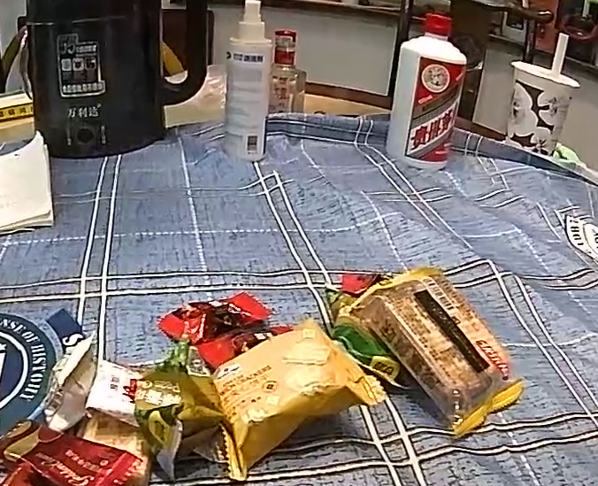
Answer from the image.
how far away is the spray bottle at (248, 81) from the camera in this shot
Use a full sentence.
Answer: In this image, the depth of the spray bottle at (248, 81) is roughly 535 millimeters.
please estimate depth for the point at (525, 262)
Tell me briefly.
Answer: The camera depth at the point at (525, 262) is 459 millimeters.
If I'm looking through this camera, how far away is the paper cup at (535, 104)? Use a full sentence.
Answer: The camera sees the paper cup at (535, 104) at a depth of 626 millimeters.
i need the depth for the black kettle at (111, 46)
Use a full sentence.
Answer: Relative to the camera, the black kettle at (111, 46) sits at a depth of 520 millimeters.
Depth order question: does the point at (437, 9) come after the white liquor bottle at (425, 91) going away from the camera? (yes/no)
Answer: yes
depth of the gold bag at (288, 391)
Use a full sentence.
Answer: Judging by eye, the gold bag at (288, 391) is 233 millimeters from the camera.
